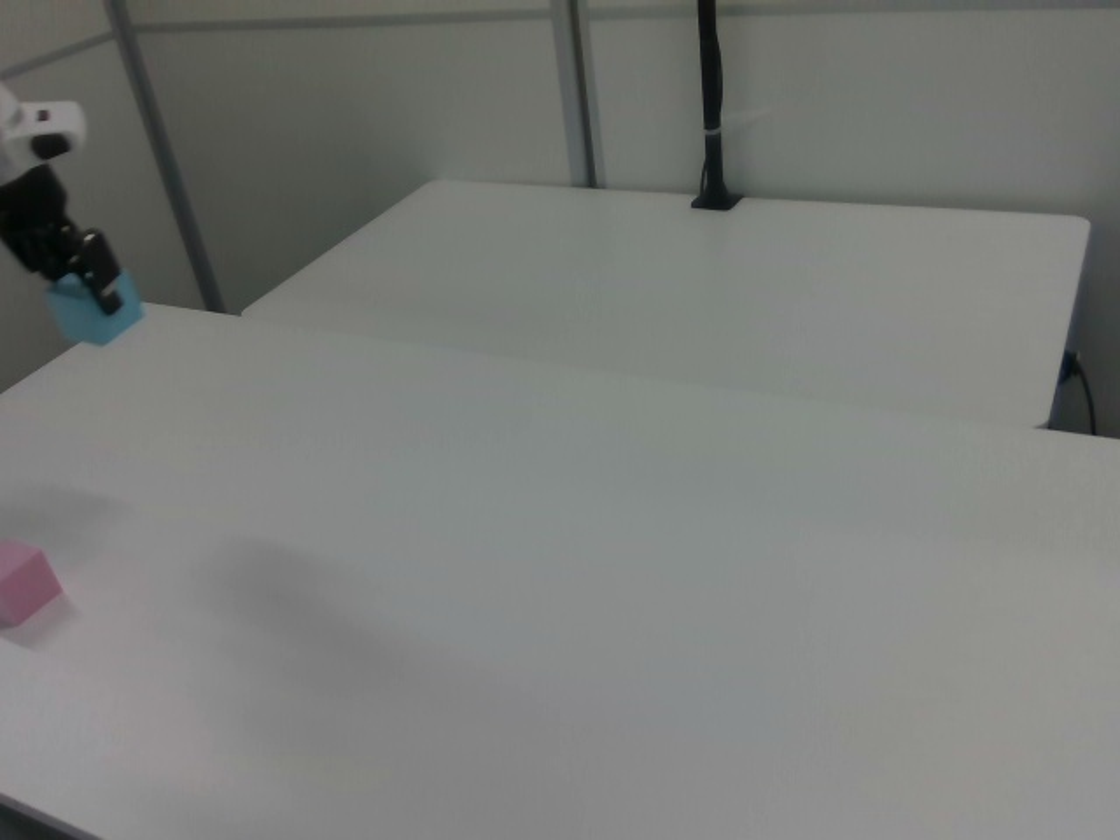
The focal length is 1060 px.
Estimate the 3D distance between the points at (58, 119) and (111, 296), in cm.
19.2
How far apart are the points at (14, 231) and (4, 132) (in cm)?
10.3
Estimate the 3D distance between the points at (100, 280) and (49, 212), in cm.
8.0
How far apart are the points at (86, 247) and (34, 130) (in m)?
0.12
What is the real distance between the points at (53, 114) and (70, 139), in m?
0.04
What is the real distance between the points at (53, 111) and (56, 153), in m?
0.04
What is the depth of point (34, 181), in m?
1.01
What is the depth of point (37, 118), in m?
0.99
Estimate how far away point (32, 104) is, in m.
1.02
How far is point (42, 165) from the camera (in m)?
1.02
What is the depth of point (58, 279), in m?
1.13
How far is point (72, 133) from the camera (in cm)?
99.1
